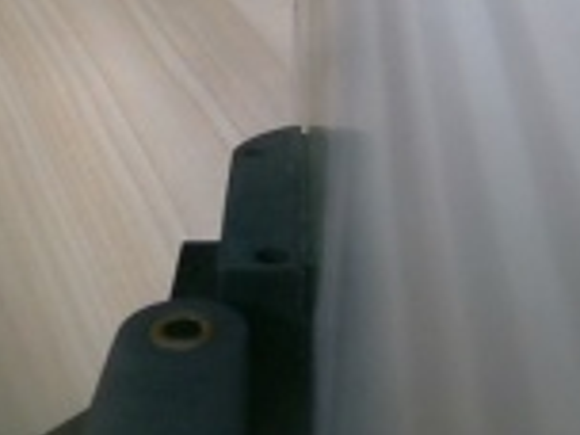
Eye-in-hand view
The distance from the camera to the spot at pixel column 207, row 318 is 7.2 cm.
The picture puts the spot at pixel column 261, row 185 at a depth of 9.2 cm.
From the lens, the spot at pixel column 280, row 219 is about 8.6 cm away.
